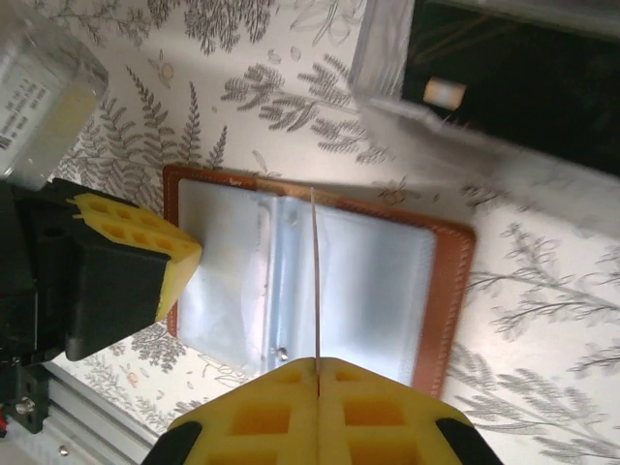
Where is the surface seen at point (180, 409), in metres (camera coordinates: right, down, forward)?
(-0.088, 0.118, 0.250)

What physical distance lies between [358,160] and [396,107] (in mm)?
26

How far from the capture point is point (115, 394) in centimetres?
27.8

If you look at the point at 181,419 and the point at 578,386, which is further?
the point at 578,386

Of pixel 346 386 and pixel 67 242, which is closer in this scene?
pixel 346 386

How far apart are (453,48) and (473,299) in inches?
3.81

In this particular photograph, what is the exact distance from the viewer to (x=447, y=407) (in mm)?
66

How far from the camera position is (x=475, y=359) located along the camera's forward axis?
159 mm

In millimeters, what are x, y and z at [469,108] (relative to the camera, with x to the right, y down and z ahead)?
(48, -38, 115)

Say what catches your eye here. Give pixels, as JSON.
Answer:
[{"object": "credit card", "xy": [316, 275]}]

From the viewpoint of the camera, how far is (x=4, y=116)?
9.4 cm

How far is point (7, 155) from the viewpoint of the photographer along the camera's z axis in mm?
99

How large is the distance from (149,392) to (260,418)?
22.7cm

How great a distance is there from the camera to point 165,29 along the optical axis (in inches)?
7.23

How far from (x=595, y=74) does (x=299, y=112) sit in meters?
0.106

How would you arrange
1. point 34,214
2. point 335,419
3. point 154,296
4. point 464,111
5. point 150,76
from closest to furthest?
1. point 335,419
2. point 464,111
3. point 34,214
4. point 154,296
5. point 150,76

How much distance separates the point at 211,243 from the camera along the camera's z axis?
0.632 feet

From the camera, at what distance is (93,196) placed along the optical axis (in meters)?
0.167
